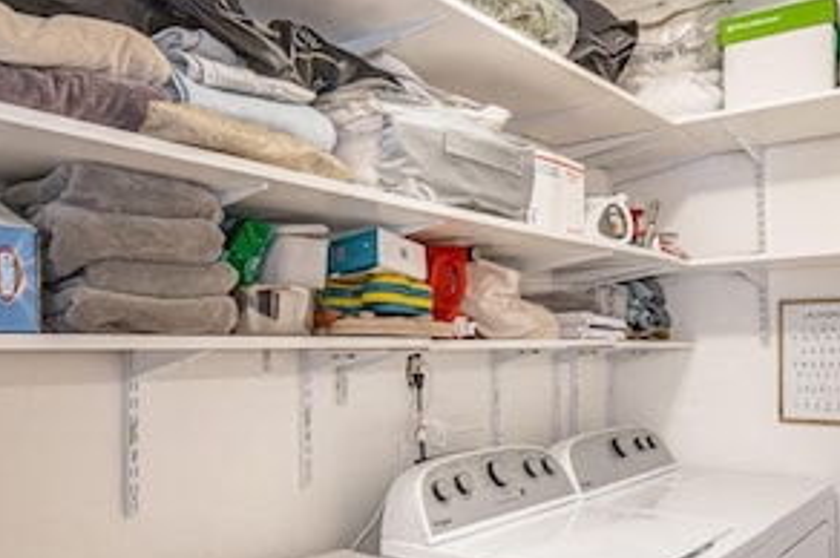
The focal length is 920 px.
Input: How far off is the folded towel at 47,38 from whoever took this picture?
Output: About 1.43 m.
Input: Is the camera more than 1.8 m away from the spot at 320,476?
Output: Yep.
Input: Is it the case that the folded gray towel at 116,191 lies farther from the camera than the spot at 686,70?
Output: Nope.
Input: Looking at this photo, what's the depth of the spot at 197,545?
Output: About 2.02 m.
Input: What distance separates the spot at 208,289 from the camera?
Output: About 1.68 m.
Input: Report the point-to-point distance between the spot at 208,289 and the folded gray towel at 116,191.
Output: About 0.23 m.
